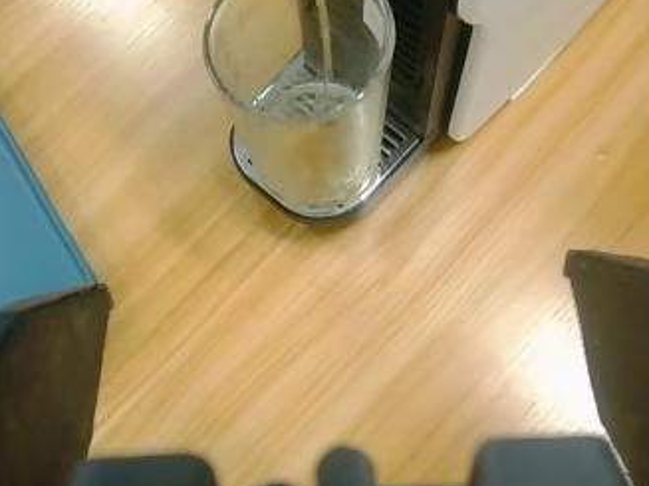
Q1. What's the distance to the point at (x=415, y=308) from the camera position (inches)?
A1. 12.1 inches.

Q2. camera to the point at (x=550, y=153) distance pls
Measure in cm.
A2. 33.5 centimetres.

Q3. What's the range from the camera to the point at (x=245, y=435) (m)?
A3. 0.287 metres.

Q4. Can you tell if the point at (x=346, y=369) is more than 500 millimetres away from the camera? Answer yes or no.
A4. No.

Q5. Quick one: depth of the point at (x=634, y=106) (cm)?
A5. 34.4 centimetres.

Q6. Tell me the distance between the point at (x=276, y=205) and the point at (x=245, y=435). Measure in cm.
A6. 11.9 centimetres.

